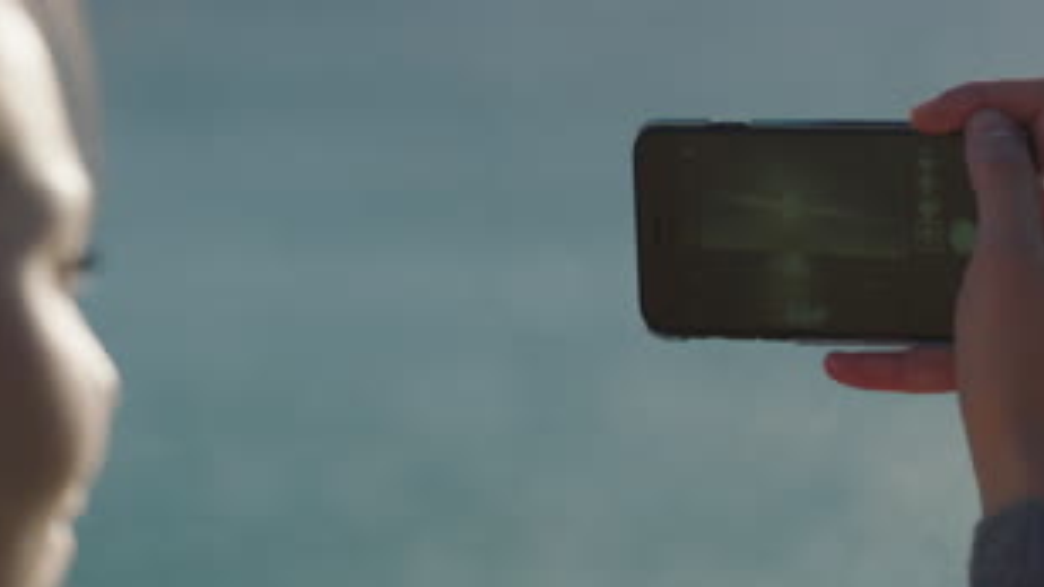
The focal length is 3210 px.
| object width the smartphone at <801, 232> | 66 millimetres |
